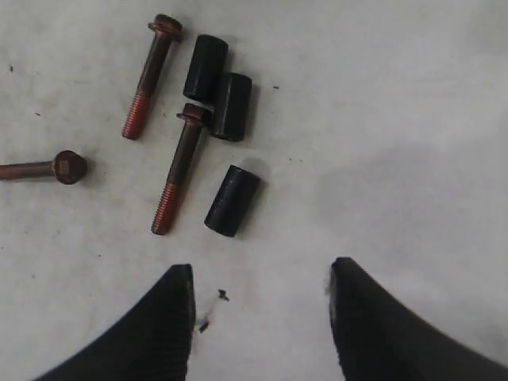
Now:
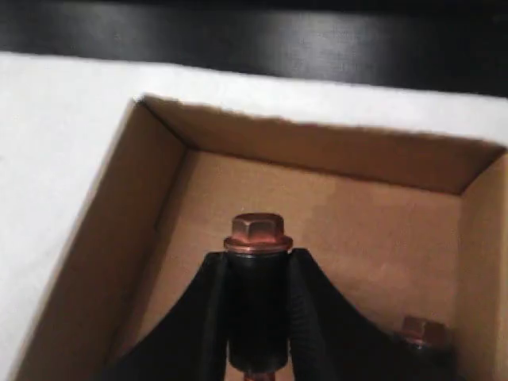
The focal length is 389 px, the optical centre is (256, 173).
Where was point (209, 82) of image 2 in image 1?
out of view
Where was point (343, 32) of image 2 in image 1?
out of view
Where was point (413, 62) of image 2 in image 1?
out of view
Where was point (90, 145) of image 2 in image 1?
out of view
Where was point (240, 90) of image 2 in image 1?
out of view
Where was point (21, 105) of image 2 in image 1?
out of view
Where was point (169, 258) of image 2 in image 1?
out of view
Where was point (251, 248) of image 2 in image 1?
moved
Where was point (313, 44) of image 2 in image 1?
out of view
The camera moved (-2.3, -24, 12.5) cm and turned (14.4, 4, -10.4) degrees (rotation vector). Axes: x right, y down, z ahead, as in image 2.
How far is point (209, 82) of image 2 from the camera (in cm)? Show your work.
In image 1: out of view, so can't triangulate
Depth ~ 25.6 cm
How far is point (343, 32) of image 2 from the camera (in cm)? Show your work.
In image 1: out of view, so can't triangulate
Depth ~ 25.6 cm
